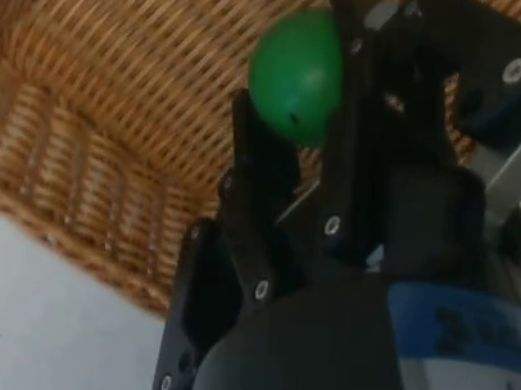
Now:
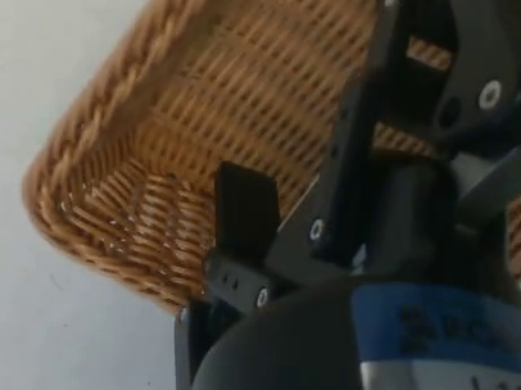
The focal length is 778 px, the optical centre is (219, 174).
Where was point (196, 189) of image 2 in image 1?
[73, 107]
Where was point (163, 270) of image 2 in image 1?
[24, 186]
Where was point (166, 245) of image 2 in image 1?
[31, 161]
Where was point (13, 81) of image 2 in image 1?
out of view
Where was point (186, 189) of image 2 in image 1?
[62, 105]
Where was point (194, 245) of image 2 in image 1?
[64, 167]
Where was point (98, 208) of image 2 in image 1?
out of view
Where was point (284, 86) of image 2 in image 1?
out of view
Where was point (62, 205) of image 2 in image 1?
out of view
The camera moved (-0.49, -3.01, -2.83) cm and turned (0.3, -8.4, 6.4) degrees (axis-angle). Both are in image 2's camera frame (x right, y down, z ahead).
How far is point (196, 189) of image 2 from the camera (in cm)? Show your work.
In image 1: (73, 107)
Lens distortion: small
Without the rotation = (73, 107) rotated by (-0.3, 8.4, -6.4) degrees = (182, 122)
Parallax in y = 122 − 189 = -67 px
Pixels from centre = 122 − 174 = -52 px
Depth = (focal length × move down − pixels from centre × move ahead) / parallax = (778 × (-3.01) − (-52) × (-2.83)) / (-67) = (-2341.78 − 147.16) / (-67) = -2488.94 / (-67) = 37.1 cm
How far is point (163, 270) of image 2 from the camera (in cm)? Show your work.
In image 1: (24, 186)
Lens distortion: small
Without the rotation = (24, 186) rotated by (-0.3, 8.4, -6.4) degrees = (144, 205)
Parallax in y = 205 − 270 = -65 px
Pixels from centre = 205 − 174 = 31 px
Depth = (focal length × move down − pixels from centre × move ahead) / parallax = (778 × (-3.01) − 31 × (-2.83)) / (-65) = (-2341.78 − (-87.73)) / (-65) = -2254.05 / (-65) = 34.7 cm
